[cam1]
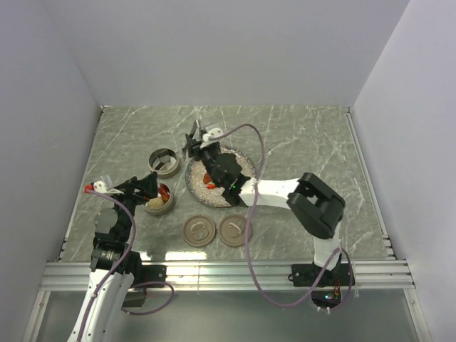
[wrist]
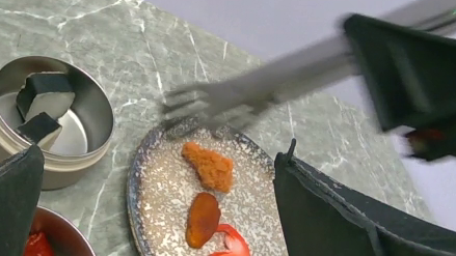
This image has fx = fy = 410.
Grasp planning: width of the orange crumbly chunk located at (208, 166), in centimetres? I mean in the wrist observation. 3.9 centimetres wide.
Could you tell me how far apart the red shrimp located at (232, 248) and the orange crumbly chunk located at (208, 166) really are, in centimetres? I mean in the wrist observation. Straight line: 9.0 centimetres.
